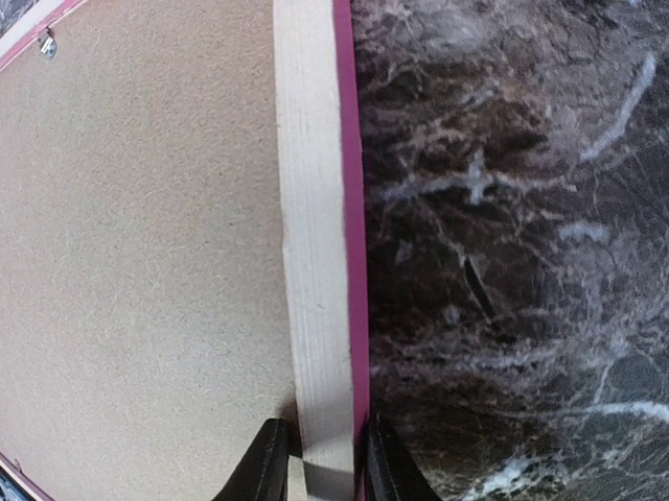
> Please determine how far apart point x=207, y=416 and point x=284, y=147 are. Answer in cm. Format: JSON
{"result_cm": 9.2}
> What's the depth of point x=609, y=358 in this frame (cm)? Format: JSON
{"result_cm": 7.4}
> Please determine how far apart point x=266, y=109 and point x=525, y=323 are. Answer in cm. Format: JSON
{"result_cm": 9.0}
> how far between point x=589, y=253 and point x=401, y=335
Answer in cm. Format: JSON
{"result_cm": 5.4}
